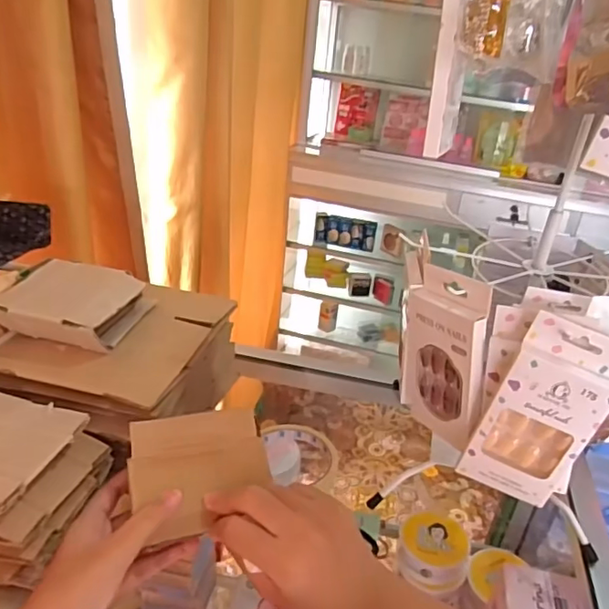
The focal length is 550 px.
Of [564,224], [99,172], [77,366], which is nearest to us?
[77,366]

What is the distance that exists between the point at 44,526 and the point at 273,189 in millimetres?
1353

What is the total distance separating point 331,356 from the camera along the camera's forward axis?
216.1 cm

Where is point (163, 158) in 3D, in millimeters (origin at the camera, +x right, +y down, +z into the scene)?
(-297, -308, 1196)

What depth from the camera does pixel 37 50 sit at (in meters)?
0.781

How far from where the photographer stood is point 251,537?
35.4 centimetres

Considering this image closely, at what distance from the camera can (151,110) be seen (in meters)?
1.158

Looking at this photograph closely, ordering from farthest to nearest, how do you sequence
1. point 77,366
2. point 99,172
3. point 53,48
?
point 99,172 → point 53,48 → point 77,366

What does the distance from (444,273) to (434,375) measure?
0.084 metres

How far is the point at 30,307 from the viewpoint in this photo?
0.477 meters

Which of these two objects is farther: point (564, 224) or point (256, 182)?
point (564, 224)

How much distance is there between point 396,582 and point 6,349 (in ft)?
1.245

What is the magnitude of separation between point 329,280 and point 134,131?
104.9 cm

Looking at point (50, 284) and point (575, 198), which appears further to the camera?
point (575, 198)

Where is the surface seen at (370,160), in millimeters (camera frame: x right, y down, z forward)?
(228, -490, 1884)

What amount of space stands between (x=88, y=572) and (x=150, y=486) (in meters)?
0.072

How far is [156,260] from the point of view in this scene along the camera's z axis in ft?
4.242

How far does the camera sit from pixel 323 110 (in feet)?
7.038

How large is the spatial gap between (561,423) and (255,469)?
0.229 m

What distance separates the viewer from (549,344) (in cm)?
35.8

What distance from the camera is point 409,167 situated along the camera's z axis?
1.844m

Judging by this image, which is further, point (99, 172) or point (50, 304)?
point (99, 172)

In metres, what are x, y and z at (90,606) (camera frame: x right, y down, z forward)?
(-0.132, 0.188, 0.339)
